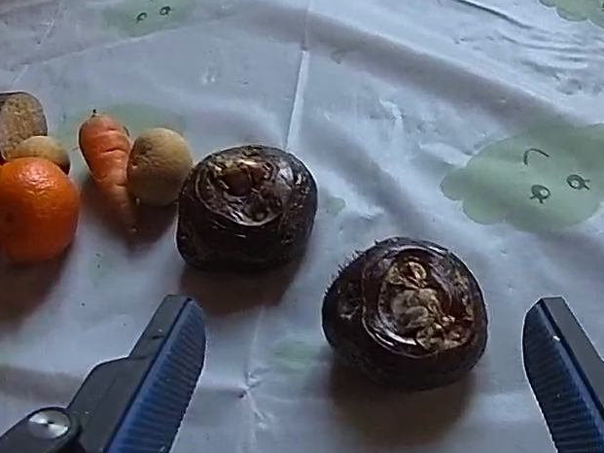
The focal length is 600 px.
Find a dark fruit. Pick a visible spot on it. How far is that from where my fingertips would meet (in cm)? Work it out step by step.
Where the fingertips would meet: at (367, 311), depth: about 12.9 cm
Dark fruit: at (405, 309), depth: about 15.0 cm
Ahead = object depth - fingertip depth = 15.0 - 12.9 = 2.1 cm
Right of the fingertips: about 1.0 cm
Down from the fingertips: about 0.5 cm
Total distance = sqrt(ahead^2 + right^2 + down^2) = sqrt(2.1^2 + 1.0^2 + 0.5^2) = 2.4 cm
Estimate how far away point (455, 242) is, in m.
0.188
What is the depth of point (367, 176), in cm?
21.2
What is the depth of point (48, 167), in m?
0.197
